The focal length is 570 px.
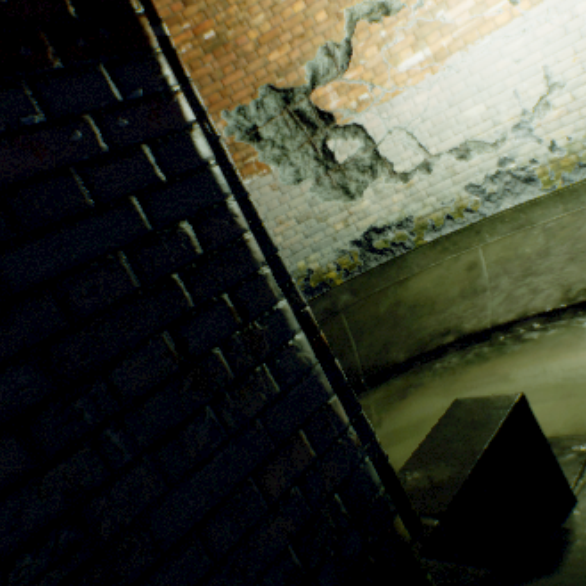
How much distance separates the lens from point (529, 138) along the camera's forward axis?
522cm

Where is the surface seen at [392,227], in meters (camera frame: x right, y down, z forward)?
(1.14, -0.75, 6.25)

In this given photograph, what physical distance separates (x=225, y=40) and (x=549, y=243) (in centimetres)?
386

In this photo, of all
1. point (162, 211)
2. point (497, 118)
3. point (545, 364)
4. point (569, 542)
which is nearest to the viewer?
point (162, 211)

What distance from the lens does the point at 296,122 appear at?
20.1 ft

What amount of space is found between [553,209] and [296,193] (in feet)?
9.01

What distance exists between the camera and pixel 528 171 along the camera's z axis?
5.37 meters

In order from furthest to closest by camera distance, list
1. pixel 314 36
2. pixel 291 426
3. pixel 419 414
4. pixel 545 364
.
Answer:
pixel 314 36
pixel 419 414
pixel 545 364
pixel 291 426

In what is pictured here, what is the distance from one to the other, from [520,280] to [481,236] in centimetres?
88

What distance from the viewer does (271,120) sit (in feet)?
20.2

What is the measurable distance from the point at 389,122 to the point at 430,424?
332 centimetres

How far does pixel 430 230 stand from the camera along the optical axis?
6.13 metres

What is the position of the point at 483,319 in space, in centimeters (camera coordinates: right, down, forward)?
(169, 23, 486)

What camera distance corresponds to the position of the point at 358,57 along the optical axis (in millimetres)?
5708

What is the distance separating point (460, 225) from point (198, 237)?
5105mm

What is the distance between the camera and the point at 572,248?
4.88 meters

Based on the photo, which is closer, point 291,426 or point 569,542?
point 291,426

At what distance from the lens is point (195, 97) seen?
64.8 inches

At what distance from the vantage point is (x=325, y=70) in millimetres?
5864

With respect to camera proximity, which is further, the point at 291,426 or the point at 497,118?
the point at 497,118

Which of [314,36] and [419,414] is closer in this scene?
[419,414]

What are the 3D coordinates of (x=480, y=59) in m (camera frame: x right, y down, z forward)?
(1.81, -2.26, 5.15)

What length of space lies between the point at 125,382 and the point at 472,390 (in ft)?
11.1
